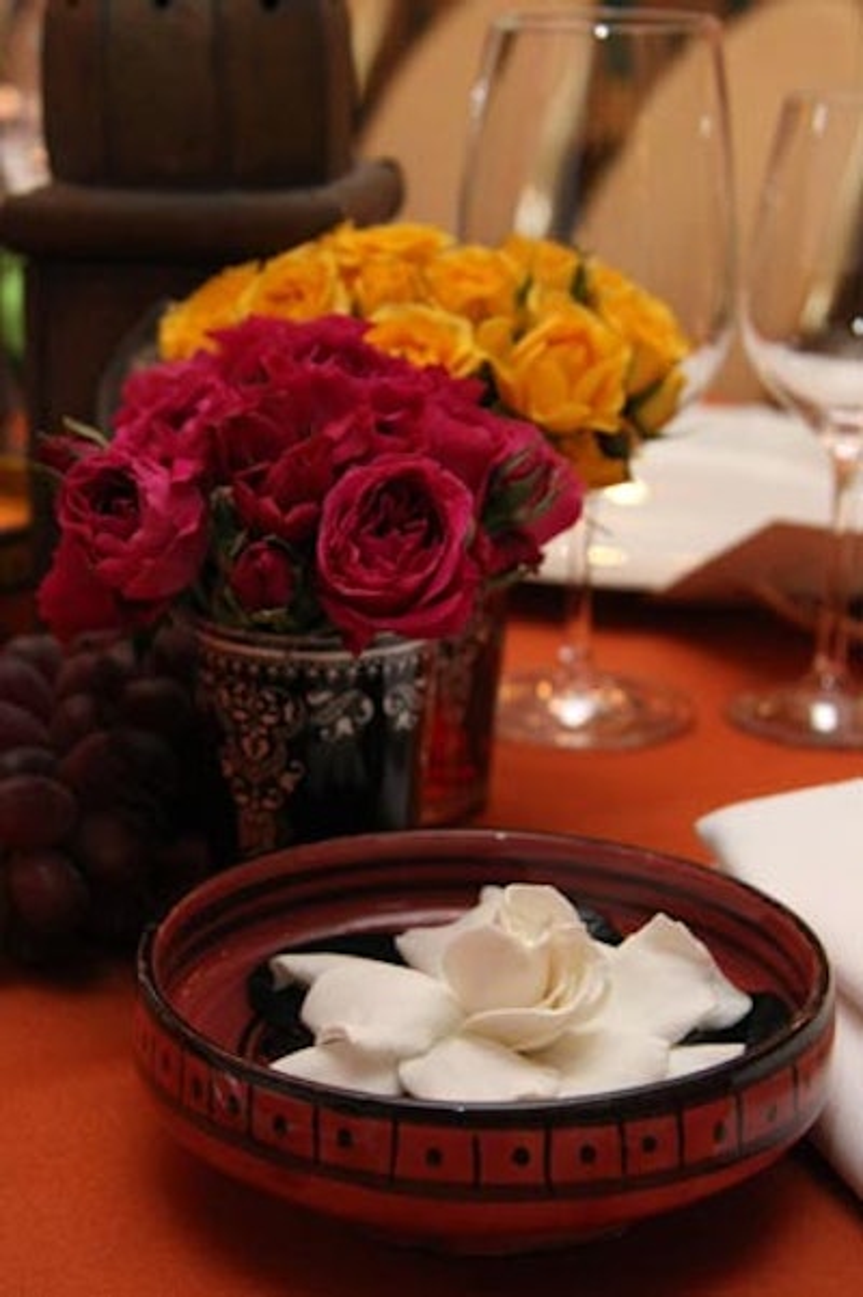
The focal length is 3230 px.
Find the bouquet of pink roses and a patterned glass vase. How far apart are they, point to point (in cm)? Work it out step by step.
Bouquet of pink roses: pixel (298, 493), depth ≈ 82.0 cm
Patterned glass vase: pixel (316, 732), depth ≈ 86.0 cm
Difference in the image plane ≈ 6.2 cm
Depth difference = 86.0 − 82.0 = 4.0 cm
Distance = √(difference in the image plane² + depth difference²) = √(6.2² + 4.0²) = 7.4 cm
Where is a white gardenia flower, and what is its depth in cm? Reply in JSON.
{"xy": [512, 1004], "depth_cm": 72.3}
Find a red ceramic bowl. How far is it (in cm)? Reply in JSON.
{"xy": [473, 1140], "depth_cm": 67.1}
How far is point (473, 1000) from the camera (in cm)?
72.6
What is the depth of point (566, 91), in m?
1.02
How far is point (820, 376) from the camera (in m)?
1.02
